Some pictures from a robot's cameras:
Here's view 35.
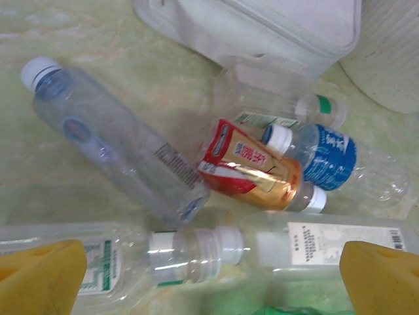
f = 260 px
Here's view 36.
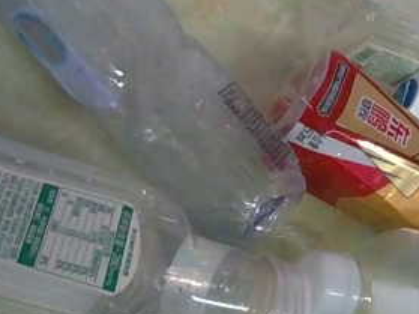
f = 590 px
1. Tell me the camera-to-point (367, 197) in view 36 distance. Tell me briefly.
Approximately 26.7 centimeters.
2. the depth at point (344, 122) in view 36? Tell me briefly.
I'd estimate 25.5 centimeters.
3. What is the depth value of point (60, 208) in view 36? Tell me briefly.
Approximately 19.2 centimeters.
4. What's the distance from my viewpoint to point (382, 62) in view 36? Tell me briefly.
About 30.5 centimeters.
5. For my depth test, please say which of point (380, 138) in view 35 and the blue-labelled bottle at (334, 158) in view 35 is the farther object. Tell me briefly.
Point (380, 138) in view 35 is more distant.
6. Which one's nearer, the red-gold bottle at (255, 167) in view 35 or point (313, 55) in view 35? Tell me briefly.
The red-gold bottle at (255, 167) in view 35.
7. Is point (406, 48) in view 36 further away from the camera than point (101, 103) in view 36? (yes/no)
yes
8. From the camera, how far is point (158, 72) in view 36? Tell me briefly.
I'd estimate 23.5 centimeters.
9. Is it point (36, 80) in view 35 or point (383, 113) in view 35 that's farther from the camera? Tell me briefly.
Point (383, 113) in view 35 is deeper.
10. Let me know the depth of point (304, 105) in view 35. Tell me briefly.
Roughly 28.1 centimeters from the viewpoint.
